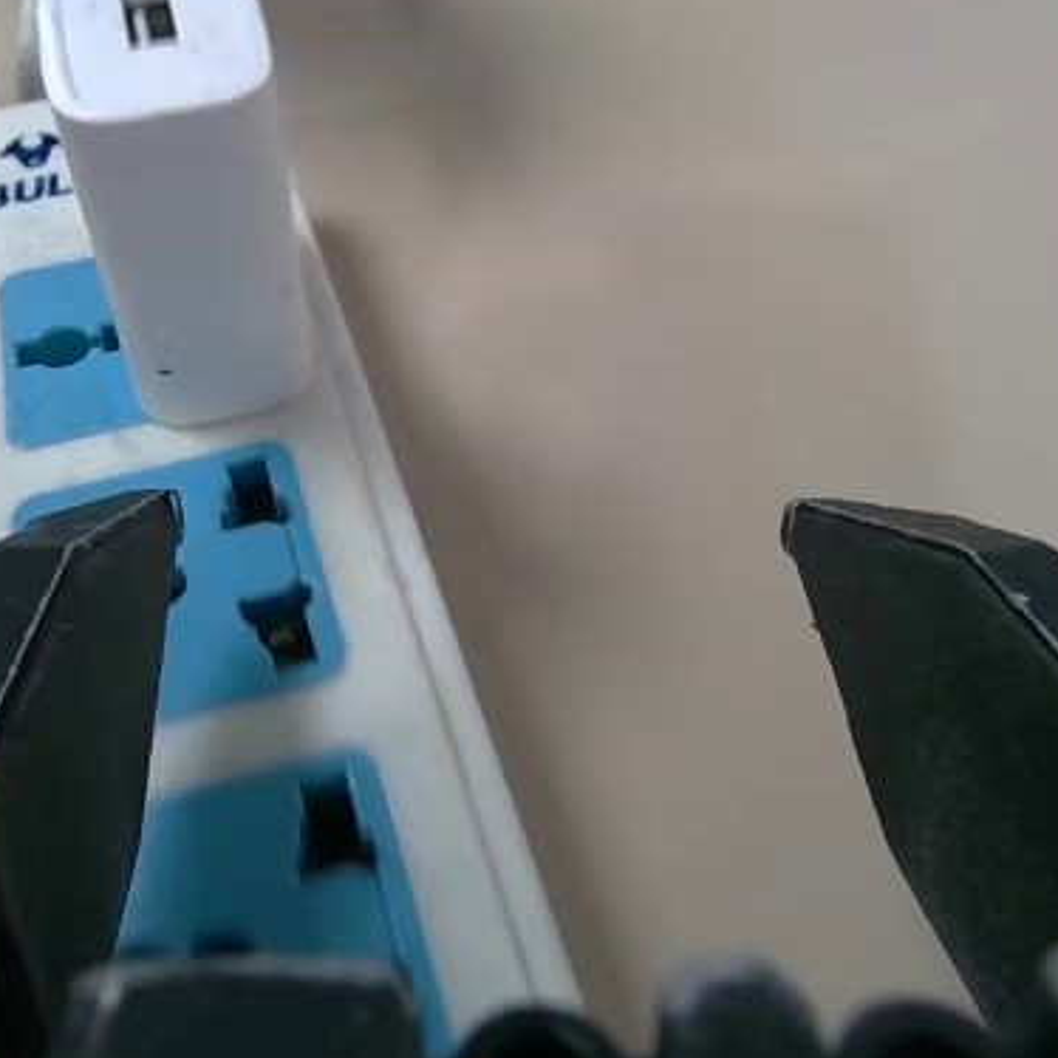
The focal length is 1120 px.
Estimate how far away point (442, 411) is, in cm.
17.0
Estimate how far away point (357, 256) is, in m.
0.197
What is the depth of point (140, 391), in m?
0.143
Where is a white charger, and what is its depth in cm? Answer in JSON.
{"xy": [171, 162], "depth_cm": 11.9}
